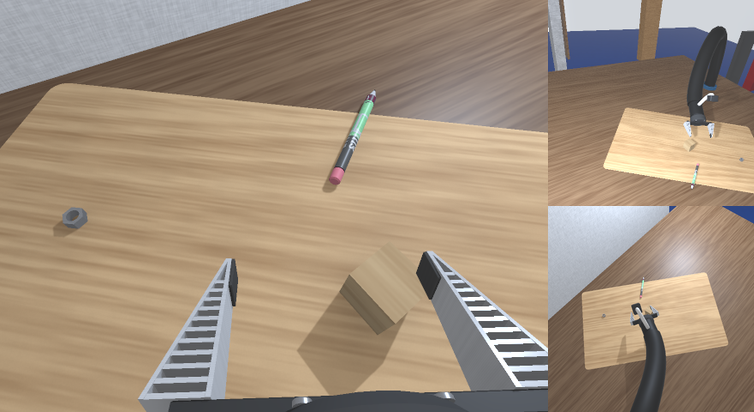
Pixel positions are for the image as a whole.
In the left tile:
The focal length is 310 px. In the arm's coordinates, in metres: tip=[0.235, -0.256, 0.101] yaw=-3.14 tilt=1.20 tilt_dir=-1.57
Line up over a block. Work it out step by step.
Block: pixel (384, 287)
Going straight down, the gripper lands at: (313, 301)
Error right in the image ≈ 0.033 m
Error up in the image ≈ -0.002 m
Image right, in the arm's axes = (cos(yaw), sin(yaw)) = (cos(-3.14), sin(-3.14)) = (-1.000, -0.002)
Image up, in the arm's axes = (-sin(yaw), cos(yaw)) = (0.002, -1.000)
Move = error right · image right + error up · image up = 0.033 · (-1.000, -0.002) + (-0.002) · (0.002, -1.000) = (-0.033, 0.002) m
Target = tip + move = (0.235, -0.256) + (-0.033, 0.002) = (0.202, -0.254) m
Distance to move = √((-0.033)² + 0.002²) = 0.033 m
Lined up already (within 0.02 m)? 0.033 ≥ 0.02, so no
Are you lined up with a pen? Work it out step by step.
Pen: pixel (352, 140)
Going straight down, the gripper lands at: (313, 301)
Error right in the image ≈ 0.041 m
Error up in the image ≈ 0.122 m
Image right, in the arm's axes = (cos(yaw), sin(yaw)) = (cos(-3.14), sin(-3.14)) = (-1.000, -0.002)
Image up, in the arm's axes = (-sin(yaw), cos(yaw)) = (0.002, -1.000)
Move = error right · image right + error up · image up = 0.041 · (-1.000, -0.002) + 0.122 · (0.002, -1.000) = (-0.041, -0.122) m
Target = tip + move = (0.235, -0.256) + (-0.041, -0.122) = (0.194, -0.378) m
Distance to move = √((-0.041)² + (-0.122)²) = 0.129 m
Lined up (within 0.02 m)? 0.129 ≥ 0.02, so no
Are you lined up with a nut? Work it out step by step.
Nut: pixel (73, 213)
Going straight down, the gripper lands at: (313, 301)
Error right in the image ≈ -0.162 m
Error up in the image ≈ 0.064 m
Image right, in the arm's axes = (cos(yaw), sin(yaw)) = (cos(-3.14), sin(-3.14)) = (-1.000, -0.002)
Image up, in the arm's axes = (-sin(yaw), cos(yaw)) = (0.002, -1.000)
Move = error right · image right + error up · image up = -0.162 · (-1.000, -0.002) + 0.064 · (0.002, -1.000) = (0.162, -0.064) m
Target = tip + move = (0.235, -0.256) + (0.162, -0.064) = (0.397, -0.320) m
Distance to move = √(0.162² + (-0.064)²) = 0.174 m
Lined up (within 0.02 m)? 0.174 ≥ 0.02, so no
